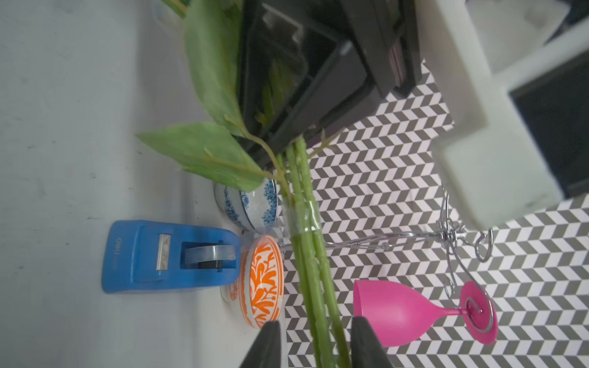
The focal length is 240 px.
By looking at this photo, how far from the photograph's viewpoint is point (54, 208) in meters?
0.160

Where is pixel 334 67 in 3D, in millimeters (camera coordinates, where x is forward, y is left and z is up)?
(90, -15, 40)

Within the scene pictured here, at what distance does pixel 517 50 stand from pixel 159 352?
0.307 metres

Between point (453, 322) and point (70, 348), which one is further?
point (453, 322)

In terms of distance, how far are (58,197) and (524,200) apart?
23.9cm

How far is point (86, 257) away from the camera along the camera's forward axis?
0.572 feet

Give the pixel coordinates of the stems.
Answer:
(310,269)

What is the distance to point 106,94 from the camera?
207 millimetres

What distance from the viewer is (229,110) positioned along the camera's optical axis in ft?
0.375

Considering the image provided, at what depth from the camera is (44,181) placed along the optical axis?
15.7 cm

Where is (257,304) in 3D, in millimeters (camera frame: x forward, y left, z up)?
(325, 50, -156)

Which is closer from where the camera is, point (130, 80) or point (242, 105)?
point (242, 105)

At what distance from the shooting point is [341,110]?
117 mm

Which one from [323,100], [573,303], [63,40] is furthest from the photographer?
[573,303]

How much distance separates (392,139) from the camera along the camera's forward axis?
561 millimetres

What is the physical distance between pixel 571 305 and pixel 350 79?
63.1 cm

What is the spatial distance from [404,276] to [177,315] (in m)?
0.443

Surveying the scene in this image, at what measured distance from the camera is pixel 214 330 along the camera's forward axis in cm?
31.1
